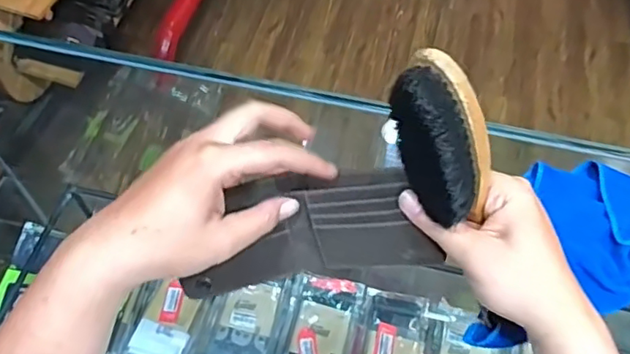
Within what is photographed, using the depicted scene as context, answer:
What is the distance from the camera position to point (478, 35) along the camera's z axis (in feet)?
8.11

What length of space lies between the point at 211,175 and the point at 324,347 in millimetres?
579

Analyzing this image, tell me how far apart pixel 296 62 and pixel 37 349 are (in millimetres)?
2090

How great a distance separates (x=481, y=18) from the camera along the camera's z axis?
2.51 m

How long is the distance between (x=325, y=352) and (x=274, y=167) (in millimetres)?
558

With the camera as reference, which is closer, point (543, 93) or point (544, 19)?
point (543, 93)

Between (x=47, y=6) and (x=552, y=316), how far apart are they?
1.65 m

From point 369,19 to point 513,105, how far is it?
29.29 inches

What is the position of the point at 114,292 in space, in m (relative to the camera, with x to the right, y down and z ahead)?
(-0.132, 0.076, 0.369)

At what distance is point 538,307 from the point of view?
38.2 cm

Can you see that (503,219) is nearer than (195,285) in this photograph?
Yes

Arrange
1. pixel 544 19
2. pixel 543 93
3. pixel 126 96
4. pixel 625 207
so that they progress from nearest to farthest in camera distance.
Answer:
pixel 625 207, pixel 126 96, pixel 543 93, pixel 544 19

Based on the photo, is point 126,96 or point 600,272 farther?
point 126,96

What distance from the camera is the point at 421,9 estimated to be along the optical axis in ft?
8.45

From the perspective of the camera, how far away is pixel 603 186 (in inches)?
21.34

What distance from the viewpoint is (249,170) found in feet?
1.26

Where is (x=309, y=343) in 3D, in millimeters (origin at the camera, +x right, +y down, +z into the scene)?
(-9, 261, 877)

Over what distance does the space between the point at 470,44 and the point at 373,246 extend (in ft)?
7.23

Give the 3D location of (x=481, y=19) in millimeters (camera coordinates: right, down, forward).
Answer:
(752, -714, 2507)

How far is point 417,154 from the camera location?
1.137 ft

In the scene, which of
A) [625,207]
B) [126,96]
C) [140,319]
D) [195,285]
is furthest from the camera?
[126,96]

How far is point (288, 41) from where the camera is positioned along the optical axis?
95.97 inches

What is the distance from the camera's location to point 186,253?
0.37 metres
